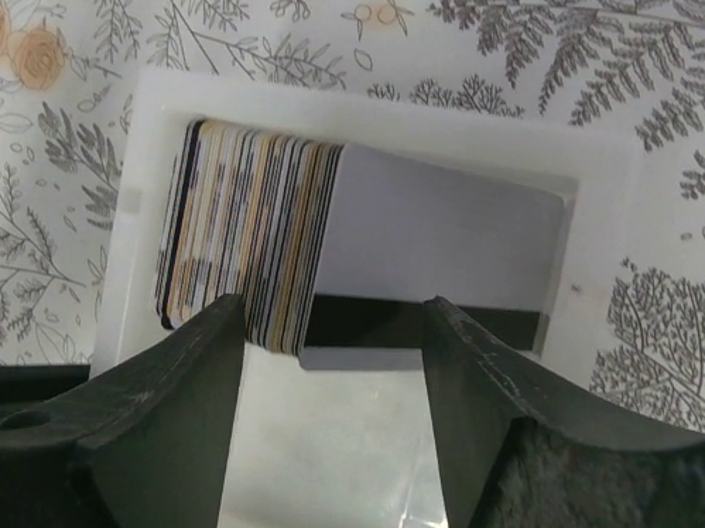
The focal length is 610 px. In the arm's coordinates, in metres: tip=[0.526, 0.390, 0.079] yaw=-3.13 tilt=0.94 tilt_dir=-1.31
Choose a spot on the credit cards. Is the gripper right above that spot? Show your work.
Credit cards: at (246, 229)
Going straight down, the gripper lands at: (331, 310)
Gap right in the image: about -0.021 m
Gap up in the image: about 0.020 m
Image right, in the arm's axes = (cos(yaw), sin(yaw)) = (cos(-3.13), sin(-3.13)) = (-1.000, -0.012)
Image up, in the arm's axes = (-sin(yaw), cos(yaw)) = (0.012, -1.000)
Move = gap right * image right + gap up * image up = -0.021 * (-1.000, -0.012) + 0.020 * (0.012, -1.000) = (0.021, -0.020) m
Goal = tip + move = (0.526, 0.390) + (0.021, -0.020) = (0.547, 0.370) m
Distance to move = sqrt(0.021^2 + (-0.020)^2) = 0.029 m
Lined up (within 0.02 m)? 0.029 >= 0.02, so no
